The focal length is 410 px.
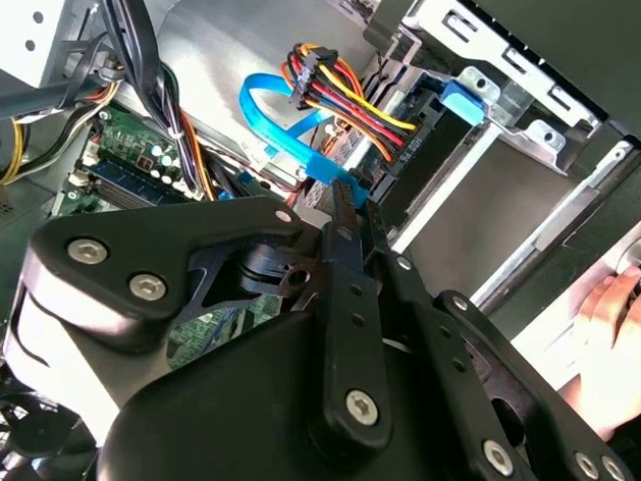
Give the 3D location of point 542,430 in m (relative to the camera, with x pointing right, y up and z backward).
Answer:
(0.050, -0.042, -0.089)

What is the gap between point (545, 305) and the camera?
174 millimetres

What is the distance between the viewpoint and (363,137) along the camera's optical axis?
0.572ft

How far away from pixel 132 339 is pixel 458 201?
253 mm

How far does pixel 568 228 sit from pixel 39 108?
0.849ft

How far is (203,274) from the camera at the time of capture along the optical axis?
9.6 cm

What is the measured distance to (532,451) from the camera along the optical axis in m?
0.088

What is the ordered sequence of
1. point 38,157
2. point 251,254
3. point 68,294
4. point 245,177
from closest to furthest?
point 68,294 < point 251,254 < point 245,177 < point 38,157

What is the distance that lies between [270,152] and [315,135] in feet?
0.126

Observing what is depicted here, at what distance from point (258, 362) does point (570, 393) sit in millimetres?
501

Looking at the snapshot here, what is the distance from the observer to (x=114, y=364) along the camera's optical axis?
0.219 feet

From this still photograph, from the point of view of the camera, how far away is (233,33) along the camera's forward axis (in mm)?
282

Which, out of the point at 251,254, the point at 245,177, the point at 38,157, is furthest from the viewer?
the point at 38,157

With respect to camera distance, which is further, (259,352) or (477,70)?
(477,70)

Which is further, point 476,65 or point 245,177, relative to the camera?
point 245,177

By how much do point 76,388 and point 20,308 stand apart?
20 millimetres

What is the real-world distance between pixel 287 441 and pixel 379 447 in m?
0.014

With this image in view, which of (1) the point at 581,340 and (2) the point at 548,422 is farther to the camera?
(1) the point at 581,340

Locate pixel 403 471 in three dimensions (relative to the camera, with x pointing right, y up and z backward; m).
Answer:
(0.014, -0.038, -0.067)

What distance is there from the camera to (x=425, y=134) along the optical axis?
0.499ft

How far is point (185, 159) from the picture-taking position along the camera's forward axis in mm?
252

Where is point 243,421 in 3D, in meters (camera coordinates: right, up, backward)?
(-0.012, -0.028, -0.063)

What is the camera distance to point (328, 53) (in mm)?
154
